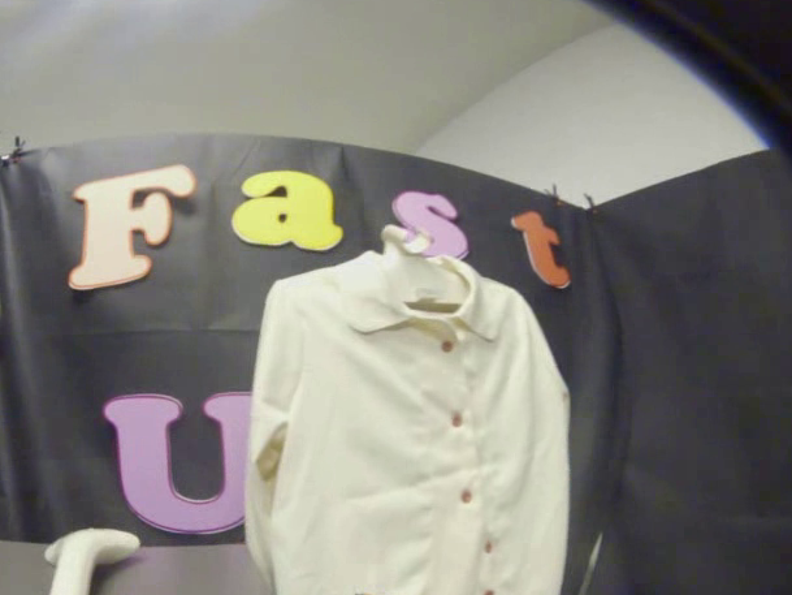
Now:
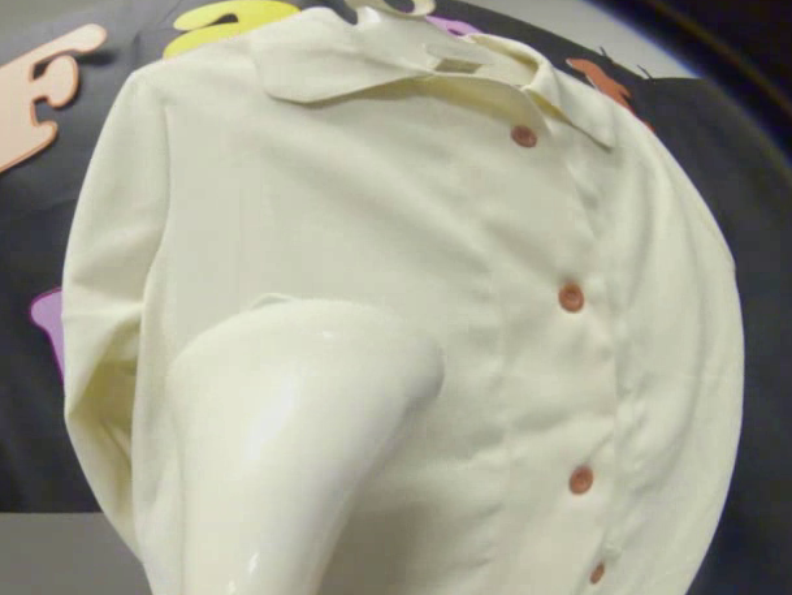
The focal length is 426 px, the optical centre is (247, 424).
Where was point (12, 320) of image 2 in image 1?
[82, 412]
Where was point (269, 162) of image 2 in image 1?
[346, 362]
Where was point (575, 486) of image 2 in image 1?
[469, 505]
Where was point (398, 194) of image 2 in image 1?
[394, 381]
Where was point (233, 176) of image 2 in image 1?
[331, 367]
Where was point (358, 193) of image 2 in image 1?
[379, 380]
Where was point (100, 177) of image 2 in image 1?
[268, 353]
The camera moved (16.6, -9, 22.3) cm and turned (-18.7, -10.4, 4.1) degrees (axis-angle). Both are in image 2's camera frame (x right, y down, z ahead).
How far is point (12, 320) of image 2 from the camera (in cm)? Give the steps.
In image 1: (82, 412)
Lens distortion: too large to triangulate
Estimated depth ≈ 53.8 cm
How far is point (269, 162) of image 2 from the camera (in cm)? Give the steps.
In image 1: (346, 362)
Lens distortion: too large to triangulate
Estimated depth ≈ 16.1 cm
